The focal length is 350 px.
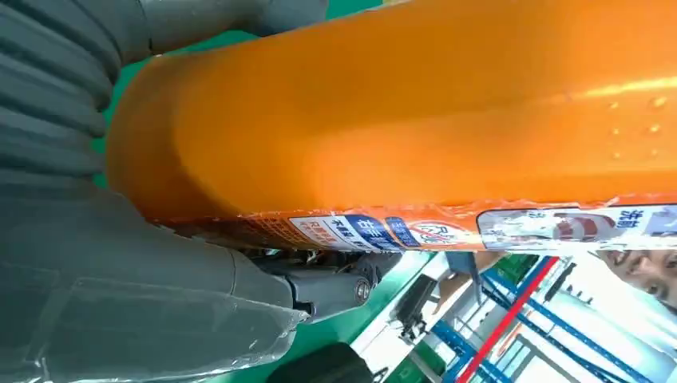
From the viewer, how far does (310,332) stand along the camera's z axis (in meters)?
0.630

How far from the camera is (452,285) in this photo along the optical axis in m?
1.035

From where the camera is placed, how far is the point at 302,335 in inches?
24.24

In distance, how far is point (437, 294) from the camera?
0.892 metres
